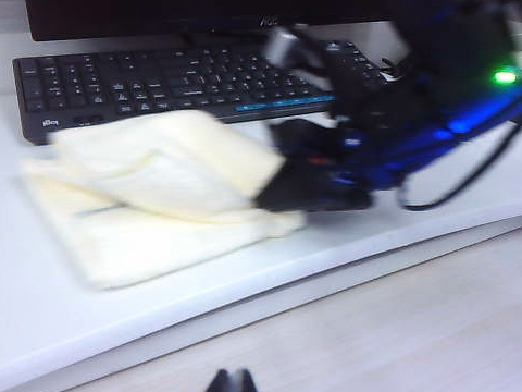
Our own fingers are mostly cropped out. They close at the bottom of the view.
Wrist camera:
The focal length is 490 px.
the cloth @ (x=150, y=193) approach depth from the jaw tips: 0.230 m
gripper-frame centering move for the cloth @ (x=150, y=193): 0.086 m to the left; 0.093 m down
